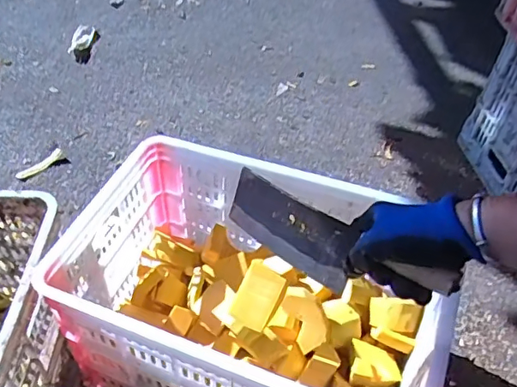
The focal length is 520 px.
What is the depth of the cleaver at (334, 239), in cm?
58.2
